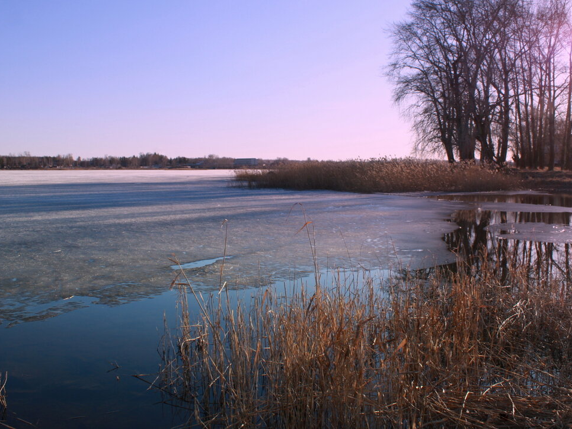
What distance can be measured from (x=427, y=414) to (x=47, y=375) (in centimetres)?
234

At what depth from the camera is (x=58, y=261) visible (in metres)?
6.16

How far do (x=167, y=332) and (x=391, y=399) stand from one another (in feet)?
6.25

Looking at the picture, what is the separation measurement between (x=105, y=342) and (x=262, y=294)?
1.58 metres

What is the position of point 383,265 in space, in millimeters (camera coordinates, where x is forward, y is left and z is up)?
(5849, -1206, -636)

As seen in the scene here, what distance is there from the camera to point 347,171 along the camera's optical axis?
23842 millimetres

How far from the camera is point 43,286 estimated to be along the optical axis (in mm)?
4973

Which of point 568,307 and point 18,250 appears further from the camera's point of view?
point 18,250

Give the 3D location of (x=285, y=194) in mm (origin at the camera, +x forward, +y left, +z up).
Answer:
(20625, 27, 894)

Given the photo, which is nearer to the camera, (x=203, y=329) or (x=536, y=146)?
(x=203, y=329)

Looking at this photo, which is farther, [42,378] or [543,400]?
[42,378]

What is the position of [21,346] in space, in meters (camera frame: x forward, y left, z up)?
(3.45, 1.94, -0.97)

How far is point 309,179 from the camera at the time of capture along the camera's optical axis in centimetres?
2513

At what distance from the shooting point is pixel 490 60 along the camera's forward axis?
2514 cm

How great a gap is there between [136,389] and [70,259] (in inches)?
154

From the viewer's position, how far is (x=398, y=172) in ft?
71.0

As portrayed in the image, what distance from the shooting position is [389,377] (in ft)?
8.29

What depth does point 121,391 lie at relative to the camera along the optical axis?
284 cm

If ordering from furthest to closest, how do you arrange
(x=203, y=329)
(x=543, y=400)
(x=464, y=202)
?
1. (x=464, y=202)
2. (x=203, y=329)
3. (x=543, y=400)

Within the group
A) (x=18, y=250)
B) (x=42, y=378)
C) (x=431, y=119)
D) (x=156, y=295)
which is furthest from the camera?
(x=431, y=119)

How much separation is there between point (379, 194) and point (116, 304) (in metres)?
16.7

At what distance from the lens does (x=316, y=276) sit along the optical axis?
3579mm

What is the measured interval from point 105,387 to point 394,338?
6.04ft
